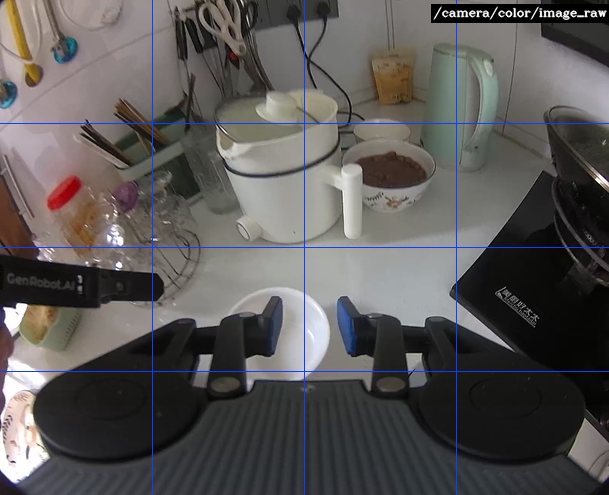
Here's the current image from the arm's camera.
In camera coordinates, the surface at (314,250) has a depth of 416 mm.
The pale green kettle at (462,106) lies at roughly 418 mm from the camera.
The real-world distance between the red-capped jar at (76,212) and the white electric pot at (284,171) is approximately 421 mm.
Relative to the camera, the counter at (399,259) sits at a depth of 383 mm.
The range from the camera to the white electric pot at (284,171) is 333 mm.
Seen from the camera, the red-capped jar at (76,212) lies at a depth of 401 mm.
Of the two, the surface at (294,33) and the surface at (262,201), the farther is the surface at (294,33).
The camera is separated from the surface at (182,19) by 368 mm.
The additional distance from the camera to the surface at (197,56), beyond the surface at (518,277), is 123 mm.
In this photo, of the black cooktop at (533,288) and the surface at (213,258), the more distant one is the surface at (213,258).
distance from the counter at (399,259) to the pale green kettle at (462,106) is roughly 312 mm
